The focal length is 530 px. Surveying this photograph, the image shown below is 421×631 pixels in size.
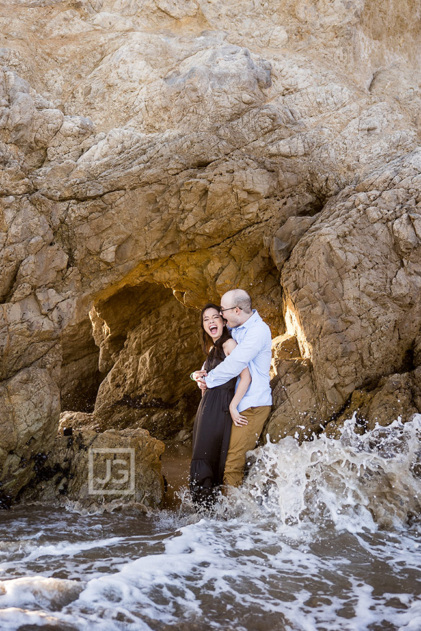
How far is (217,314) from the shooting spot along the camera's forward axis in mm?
4809

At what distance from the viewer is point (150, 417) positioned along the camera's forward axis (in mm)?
8445

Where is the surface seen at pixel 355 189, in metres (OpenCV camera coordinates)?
(1.56, -1.35, 5.71)

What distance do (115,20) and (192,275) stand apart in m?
3.26

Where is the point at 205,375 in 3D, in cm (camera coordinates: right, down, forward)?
(-5, 54, 479)

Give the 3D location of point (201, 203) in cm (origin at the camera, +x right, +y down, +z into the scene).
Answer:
(-10, -126, 598)

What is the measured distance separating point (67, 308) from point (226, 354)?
198 cm

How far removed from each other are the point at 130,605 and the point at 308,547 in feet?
4.95

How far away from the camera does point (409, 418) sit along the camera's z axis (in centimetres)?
470

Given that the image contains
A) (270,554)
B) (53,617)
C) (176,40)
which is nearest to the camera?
(53,617)

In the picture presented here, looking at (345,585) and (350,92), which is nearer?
(345,585)

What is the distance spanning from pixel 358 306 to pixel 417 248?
2.62 feet

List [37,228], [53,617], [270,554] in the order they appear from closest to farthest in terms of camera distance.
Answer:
[53,617] < [270,554] < [37,228]

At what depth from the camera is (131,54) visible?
629cm

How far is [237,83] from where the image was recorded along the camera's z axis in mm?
6070

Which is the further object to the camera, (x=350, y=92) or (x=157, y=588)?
(x=350, y=92)

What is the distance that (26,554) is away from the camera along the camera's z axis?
341cm

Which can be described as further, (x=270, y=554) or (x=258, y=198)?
(x=258, y=198)

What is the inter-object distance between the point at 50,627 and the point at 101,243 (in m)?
4.16

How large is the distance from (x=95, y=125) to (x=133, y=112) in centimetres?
45

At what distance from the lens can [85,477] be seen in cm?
543

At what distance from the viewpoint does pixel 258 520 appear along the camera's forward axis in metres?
4.33

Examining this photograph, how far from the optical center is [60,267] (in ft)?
18.6
